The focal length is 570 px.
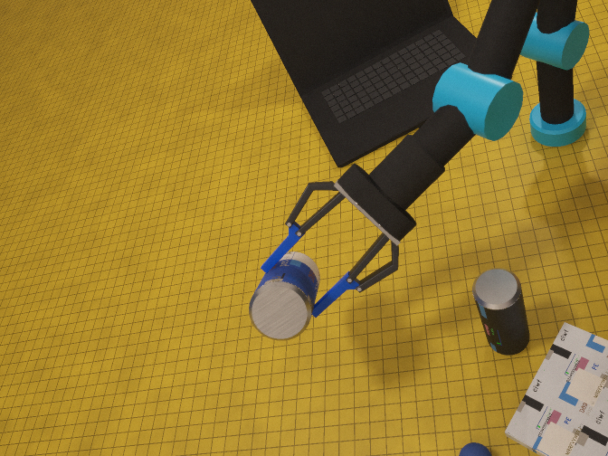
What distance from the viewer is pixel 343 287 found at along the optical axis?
0.637 meters

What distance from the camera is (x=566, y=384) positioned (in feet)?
2.138

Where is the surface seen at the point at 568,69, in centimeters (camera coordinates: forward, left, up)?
(75.3, -35.6, 21.3)

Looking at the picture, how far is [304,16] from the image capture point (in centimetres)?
110.1

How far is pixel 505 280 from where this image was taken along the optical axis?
627mm

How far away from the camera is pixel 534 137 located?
2.906ft

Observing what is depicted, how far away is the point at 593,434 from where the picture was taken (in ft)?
2.008

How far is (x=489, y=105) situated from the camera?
539 mm

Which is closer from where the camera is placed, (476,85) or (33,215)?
(476,85)

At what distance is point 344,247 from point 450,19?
0.544 m

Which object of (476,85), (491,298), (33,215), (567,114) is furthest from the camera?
(33,215)

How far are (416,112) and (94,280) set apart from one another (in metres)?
0.671

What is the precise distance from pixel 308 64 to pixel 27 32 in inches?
49.47

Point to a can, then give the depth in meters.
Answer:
[502,310], 0.617 meters

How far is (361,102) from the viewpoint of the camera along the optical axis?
42.53 inches

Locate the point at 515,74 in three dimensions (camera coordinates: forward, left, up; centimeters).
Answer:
(98.9, -37.1, 26.9)

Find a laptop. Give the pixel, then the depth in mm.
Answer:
(365, 64), 1142 mm

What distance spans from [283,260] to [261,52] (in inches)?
31.59

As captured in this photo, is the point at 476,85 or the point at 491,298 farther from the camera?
the point at 491,298
